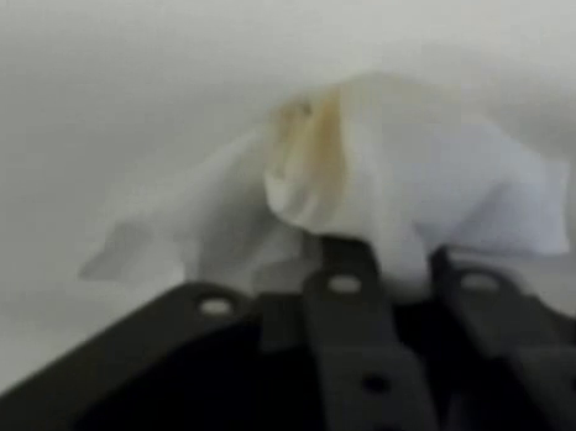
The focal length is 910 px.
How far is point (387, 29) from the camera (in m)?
0.158
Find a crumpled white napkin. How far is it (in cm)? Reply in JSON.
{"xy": [456, 185], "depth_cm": 14.8}
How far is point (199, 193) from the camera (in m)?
0.169
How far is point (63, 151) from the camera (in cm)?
17.1
